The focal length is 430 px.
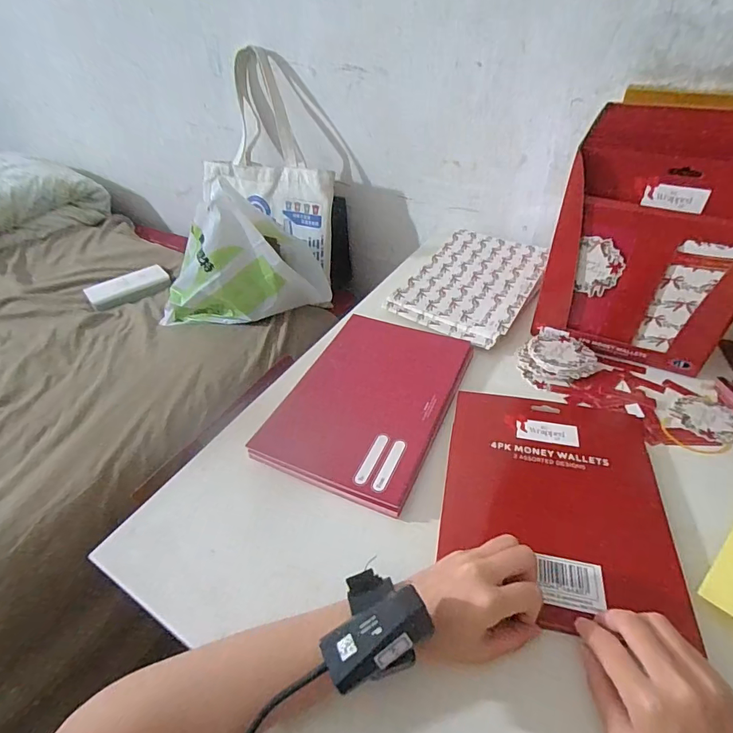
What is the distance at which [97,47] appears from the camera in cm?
111.4

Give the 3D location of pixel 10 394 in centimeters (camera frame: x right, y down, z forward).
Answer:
(-61.5, 4.8, 75.1)

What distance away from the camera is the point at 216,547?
15.80 inches

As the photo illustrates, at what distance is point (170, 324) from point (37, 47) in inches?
38.43

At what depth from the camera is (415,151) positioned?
0.816 metres

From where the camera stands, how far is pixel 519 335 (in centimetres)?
59.2

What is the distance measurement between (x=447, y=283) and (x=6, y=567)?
26.90 inches

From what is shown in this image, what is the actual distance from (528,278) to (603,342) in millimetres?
165

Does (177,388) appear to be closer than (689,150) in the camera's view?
No

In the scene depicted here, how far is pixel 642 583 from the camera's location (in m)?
0.348

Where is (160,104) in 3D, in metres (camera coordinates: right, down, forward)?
(-0.515, -0.658, 1.084)

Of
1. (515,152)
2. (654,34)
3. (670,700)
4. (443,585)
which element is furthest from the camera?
(515,152)

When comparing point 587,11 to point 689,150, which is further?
point 587,11

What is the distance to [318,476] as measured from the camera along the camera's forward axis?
436 mm

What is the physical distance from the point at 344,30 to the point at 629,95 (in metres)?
0.487

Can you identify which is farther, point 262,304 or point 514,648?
point 262,304

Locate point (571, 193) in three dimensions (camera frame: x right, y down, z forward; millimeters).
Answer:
(224, -189, 473)

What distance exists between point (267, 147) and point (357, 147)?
218 millimetres

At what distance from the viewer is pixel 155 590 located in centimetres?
37.8

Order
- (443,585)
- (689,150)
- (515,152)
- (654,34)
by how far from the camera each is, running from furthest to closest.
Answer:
1. (515,152)
2. (654,34)
3. (689,150)
4. (443,585)

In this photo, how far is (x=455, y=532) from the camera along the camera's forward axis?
0.391 metres

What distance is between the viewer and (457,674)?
0.320m

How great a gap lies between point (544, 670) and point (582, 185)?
454 millimetres
